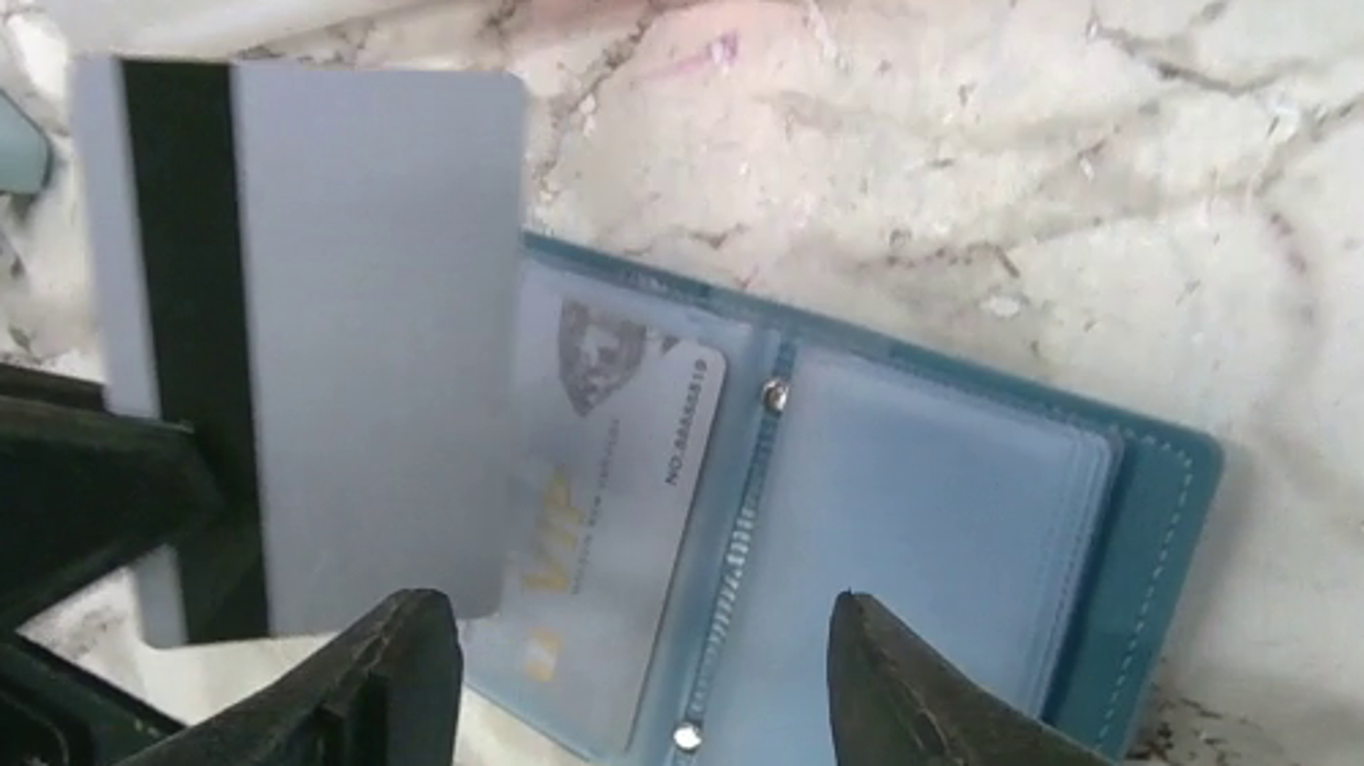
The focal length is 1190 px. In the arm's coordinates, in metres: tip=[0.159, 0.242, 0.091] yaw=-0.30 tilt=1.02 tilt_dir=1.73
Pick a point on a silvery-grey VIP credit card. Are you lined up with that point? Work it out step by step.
Silvery-grey VIP credit card: pixel (612, 383)
Spot straight below the gripper: (914, 570)
Offset right in the image ~ -0.059 m
Offset up in the image ~ 0.036 m
Image right, in the arm's axes = (cos(yaw), sin(yaw)) = (cos(-0.30), sin(-0.30)) = (0.955, -0.296)
Image up, in the arm's axes = (-sin(yaw), cos(yaw)) = (0.296, 0.955)
Move = offset right * image right + offset up * image up = -0.059 * (0.955, -0.296) + 0.036 * (0.296, 0.955) = (-0.046, 0.052) m
New position = tip + move = (0.159, 0.242) + (-0.046, 0.052) = (0.113, 0.294) m
Length of the move = sqrt((-0.046)**2 + 0.052**2) = 0.069 m
Lined up (within 0.02 m)? 0.069 >= 0.02, so no
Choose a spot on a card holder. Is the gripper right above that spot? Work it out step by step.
Card holder: pixel (917, 478)
Spot straight below the gripper: (914, 570)
Offset right in the image ~ 0.006 m
Offset up in the image ~ 0.017 m
Image right, in the arm's axes = (cos(yaw), sin(yaw)) = (cos(-0.30), sin(-0.30)) = (0.955, -0.296)
Image up, in the arm's axes = (-sin(yaw), cos(yaw)) = (0.296, 0.955)
Move = offset right * image right + offset up * image up = 0.006 * (0.955, -0.296) + 0.017 * (0.296, 0.955) = (0.011, 0.014) m
New position = tip + move = (0.159, 0.242) + (0.011, 0.014) = (0.170, 0.256) m
Length of the move = sqrt(0.011**2 + 0.014**2) = 0.018 m
Lined up (within 0.02 m)? 0.018 < 0.02, so yes
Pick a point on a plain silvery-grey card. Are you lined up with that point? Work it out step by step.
Plain silvery-grey card: pixel (301, 189)
Spot straight below the gripper: (914, 570)
Offset right in the image ~ -0.035 m
Offset up in the image ~ 0.055 m
Image right, in the arm's axes = (cos(yaw), sin(yaw)) = (cos(-0.30), sin(-0.30)) = (0.955, -0.296)
Image up, in the arm's axes = (-sin(yaw), cos(yaw)) = (0.296, 0.955)
Move = offset right * image right + offset up * image up = -0.035 * (0.955, -0.296) + 0.055 * (0.296, 0.955) = (-0.017, 0.063) m
New position = tip + move = (0.159, 0.242) + (-0.017, 0.063) = (0.142, 0.305) m
Length of the move = sqrt((-0.017)**2 + 0.063**2) = 0.065 m
Lined up (within 0.02 m)? 0.065 >= 0.02, so no
